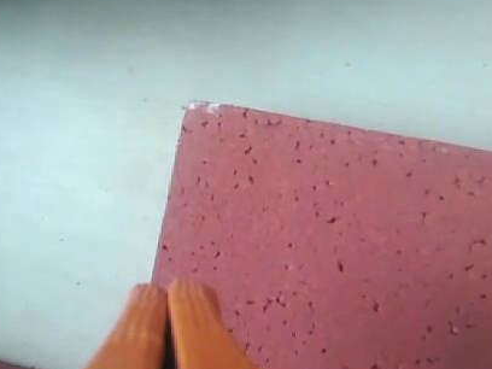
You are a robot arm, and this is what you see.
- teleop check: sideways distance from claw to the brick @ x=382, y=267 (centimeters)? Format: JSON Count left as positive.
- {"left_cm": -6.3}
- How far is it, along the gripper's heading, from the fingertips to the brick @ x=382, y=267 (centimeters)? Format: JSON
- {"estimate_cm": 5.2}
